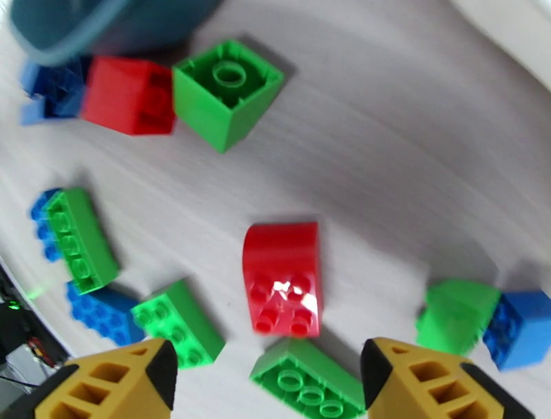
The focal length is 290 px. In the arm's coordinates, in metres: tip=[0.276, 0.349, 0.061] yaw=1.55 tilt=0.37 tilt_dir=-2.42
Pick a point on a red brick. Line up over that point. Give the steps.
Red brick: at (282, 276)
Going straight down, the gripper lands at: (296, 315)
Error right in the image ≈ -0.005 m
Error up in the image ≈ 0.018 m
Image right, in the arm's axes = (cos(yaw), sin(yaw)) = (cos(1.55), sin(1.55)) = (0.021, 1.000)
Image up, in the arm's axes = (-sin(yaw), cos(yaw)) = (-1.000, 0.021)
Move = error right × image right + error up × image up = -0.005 × (0.021, 1.000) + 0.018 × (-1.000, 0.021) = (-0.018, -0.005) m
New position = tip + move = (0.276, 0.349) + (-0.018, -0.005) = (0.258, 0.344) m
Length of the move = √((-0.018)² + (-0.005)²) = 0.019 m
Lined up to begin with (within 0.02 m)? 0.019 < 0.02, so yes
